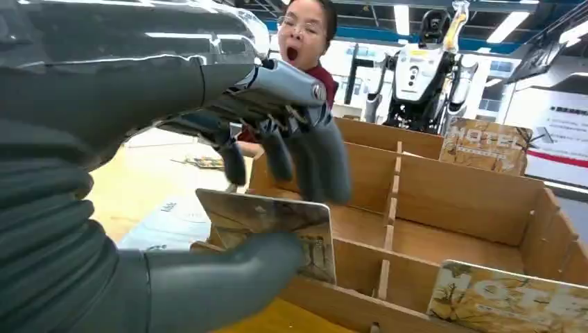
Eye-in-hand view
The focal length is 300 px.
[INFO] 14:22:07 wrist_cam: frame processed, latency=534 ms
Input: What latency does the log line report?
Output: 534 ms
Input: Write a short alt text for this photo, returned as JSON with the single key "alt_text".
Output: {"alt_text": "A dark robotic hand holds a card near a divided brown box while a person with an open mouth looks on."}
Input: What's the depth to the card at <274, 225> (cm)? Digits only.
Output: 11.7
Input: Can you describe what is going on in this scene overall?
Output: A dark robotic hand is gripping a card beside a brown box split into compartments, with other cards resting on the box. Behind it, a person in a dark red top has their mouth wide open, and a white and black robot stands in the bright indoor space.
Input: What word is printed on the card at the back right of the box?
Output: HOTEL
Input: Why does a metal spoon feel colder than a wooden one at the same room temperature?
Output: Metal conducts heat away from your skin faster than wood does.
